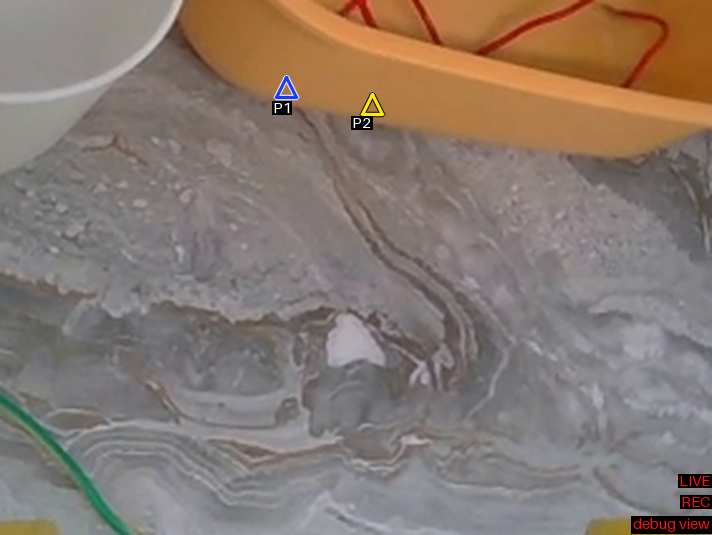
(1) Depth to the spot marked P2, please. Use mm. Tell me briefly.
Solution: Looks like 318 mm.
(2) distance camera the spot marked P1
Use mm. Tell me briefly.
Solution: It's about 308 mm away.
